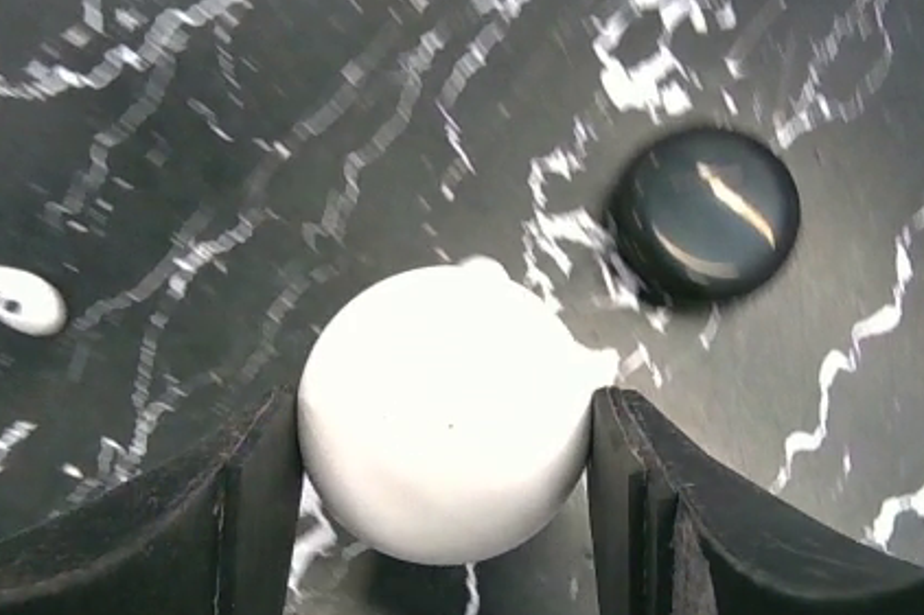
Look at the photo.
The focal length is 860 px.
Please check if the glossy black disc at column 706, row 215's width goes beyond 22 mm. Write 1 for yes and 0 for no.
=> 1
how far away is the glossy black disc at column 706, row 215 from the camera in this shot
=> 21.8 cm from the camera.
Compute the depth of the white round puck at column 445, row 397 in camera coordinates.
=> Somewhere near 13.4 cm.
